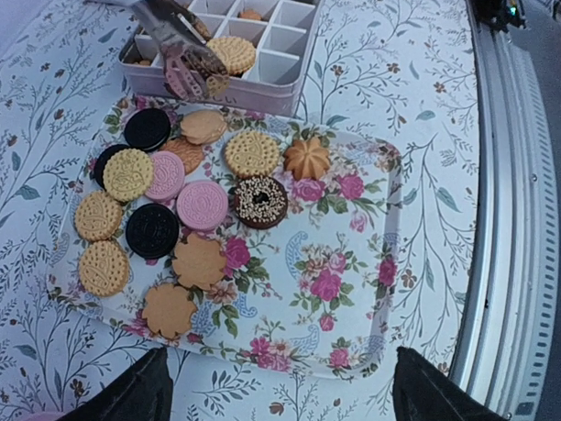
Query: Between the spot at (416,174) and the spot at (348,396), which is further from where the shot was taken?
Result: The spot at (416,174).
Query: How far off is the spot at (357,29) from whoever took this picture in cm?
Result: 35.1 centimetres.
Query: In this picture, how far from the camera is the spot at (145,244) in cm?
Result: 23.6 centimetres.
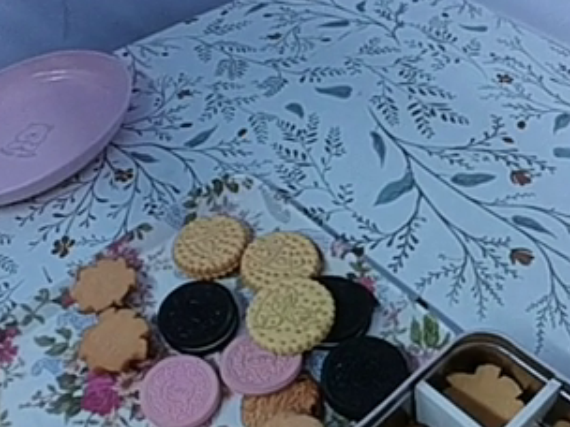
Query: Between the spot at (452,141) and the spot at (119,371), which is further from where the shot was taken?
Result: The spot at (452,141).
Query: How far off is the spot at (132,201) from whoever took this picture in cm?
Result: 45.5 centimetres.
Query: In this picture, how far from the camera is the spot at (359,231) in cm?
Result: 40.5 centimetres.
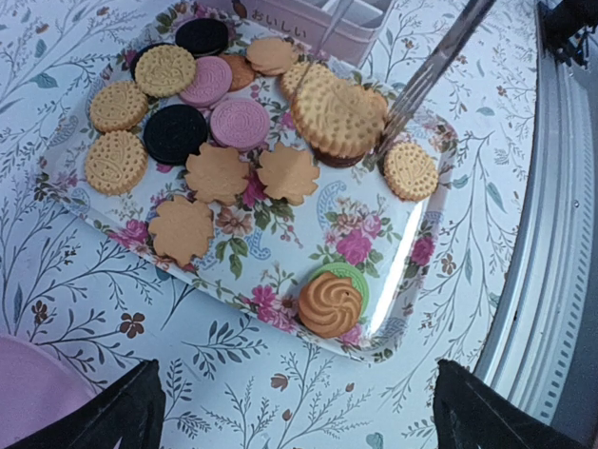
Query: Between the spot at (55,413) and the spot at (552,358), which is further from where the shot was taken?
Result: The spot at (552,358).
Query: How far off is the spot at (194,70) from whoever took this picture in cm?
Result: 21.8 centimetres.
Query: In this picture, how far from the camera is the spot at (545,88) in cm?
Result: 34.3 centimetres.
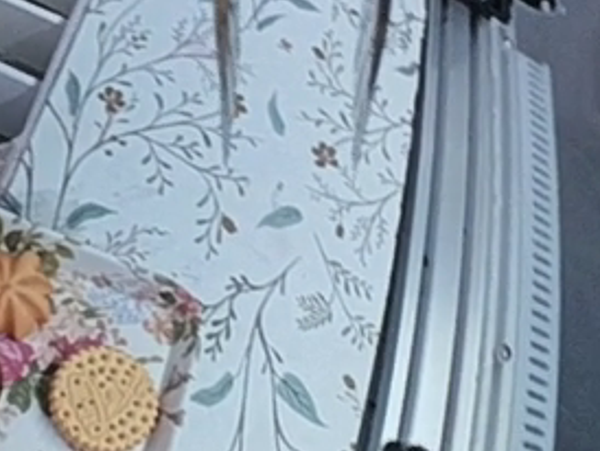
Query: Between the spot at (439,134) and the spot at (176,86), which is further from where the shot was taken?
Result: The spot at (439,134).
Query: How far off is the spot at (351,309) from whoever took this picture in cm?
Result: 40.7 centimetres.
Query: In this picture, how far from the camera is the spot at (147,38) in cm?
Result: 41.7 centimetres.
